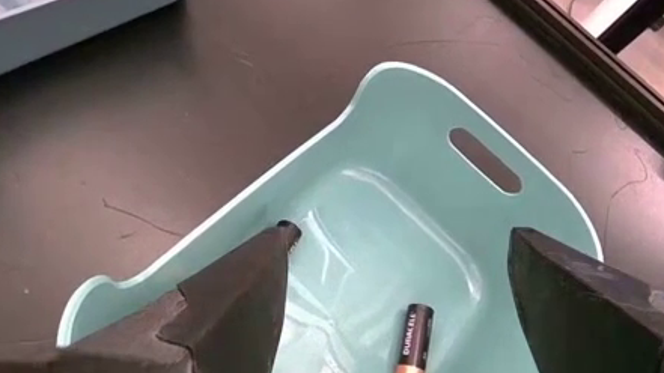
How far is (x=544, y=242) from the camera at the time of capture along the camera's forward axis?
3.76 inches

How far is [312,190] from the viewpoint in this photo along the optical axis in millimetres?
307

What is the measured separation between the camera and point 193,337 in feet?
0.207

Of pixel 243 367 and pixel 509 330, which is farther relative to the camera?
pixel 509 330

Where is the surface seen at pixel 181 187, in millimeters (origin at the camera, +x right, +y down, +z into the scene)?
(-87, 0, 288)

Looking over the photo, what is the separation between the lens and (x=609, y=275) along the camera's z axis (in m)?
0.079

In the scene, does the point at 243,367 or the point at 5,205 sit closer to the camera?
the point at 243,367

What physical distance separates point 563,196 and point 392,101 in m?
0.104

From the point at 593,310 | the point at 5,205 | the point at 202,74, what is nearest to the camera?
the point at 593,310

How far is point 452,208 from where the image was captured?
305mm

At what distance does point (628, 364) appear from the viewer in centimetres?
6.8

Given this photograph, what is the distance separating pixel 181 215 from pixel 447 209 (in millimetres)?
160

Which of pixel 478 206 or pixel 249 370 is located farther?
pixel 478 206

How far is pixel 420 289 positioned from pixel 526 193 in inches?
3.45

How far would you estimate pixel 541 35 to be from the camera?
46.5 centimetres

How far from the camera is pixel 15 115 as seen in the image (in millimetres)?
274

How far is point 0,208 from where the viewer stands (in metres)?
0.253

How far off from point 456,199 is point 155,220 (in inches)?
6.88

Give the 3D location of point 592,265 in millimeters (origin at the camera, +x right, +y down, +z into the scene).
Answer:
(45, 14, 85)

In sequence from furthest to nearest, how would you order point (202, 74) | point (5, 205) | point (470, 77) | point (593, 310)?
point (470, 77) > point (202, 74) > point (5, 205) > point (593, 310)

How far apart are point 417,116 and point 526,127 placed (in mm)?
175

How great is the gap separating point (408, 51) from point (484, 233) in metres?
0.171

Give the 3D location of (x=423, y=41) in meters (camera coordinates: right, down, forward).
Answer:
(0.078, -0.122, 0.407)
